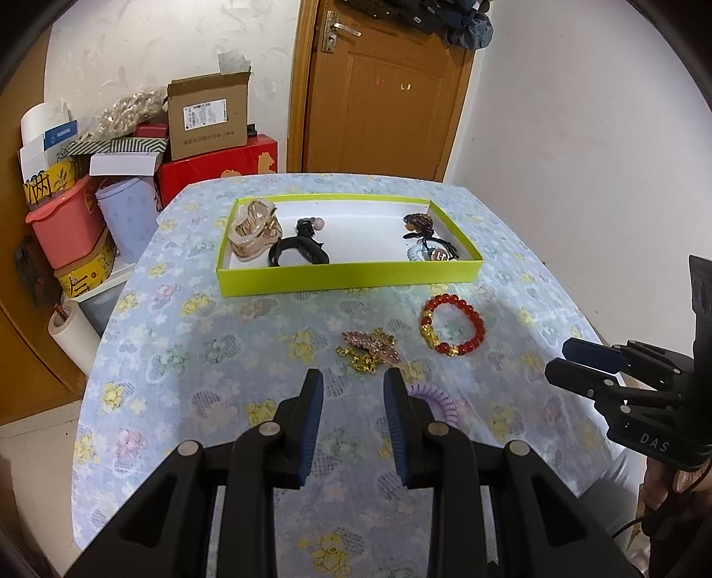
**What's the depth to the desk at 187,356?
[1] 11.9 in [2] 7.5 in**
[2]

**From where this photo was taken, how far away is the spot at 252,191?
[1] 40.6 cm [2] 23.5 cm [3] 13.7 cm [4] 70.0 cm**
[1]

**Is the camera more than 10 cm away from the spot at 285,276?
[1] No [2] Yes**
[2]

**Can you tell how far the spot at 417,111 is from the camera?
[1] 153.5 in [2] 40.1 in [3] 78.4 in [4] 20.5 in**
[2]

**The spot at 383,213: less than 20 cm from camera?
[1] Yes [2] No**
[2]

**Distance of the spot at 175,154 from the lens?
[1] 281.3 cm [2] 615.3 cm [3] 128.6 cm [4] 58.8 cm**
[4]

